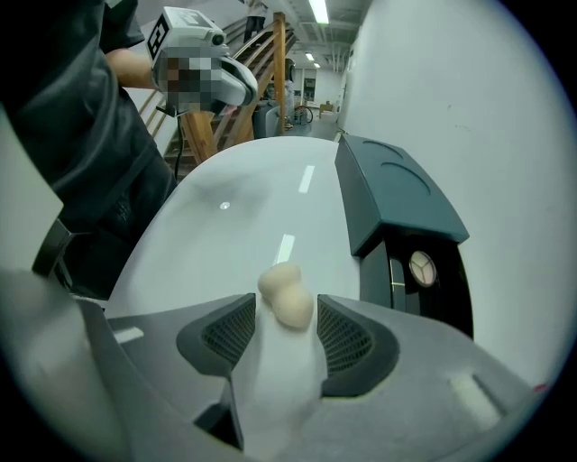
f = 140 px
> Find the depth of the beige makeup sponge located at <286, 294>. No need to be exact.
Approximately 11 cm.
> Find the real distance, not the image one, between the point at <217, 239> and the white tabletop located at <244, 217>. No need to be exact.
Approximately 5 cm.
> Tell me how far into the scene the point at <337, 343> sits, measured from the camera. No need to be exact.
Approximately 7 cm.
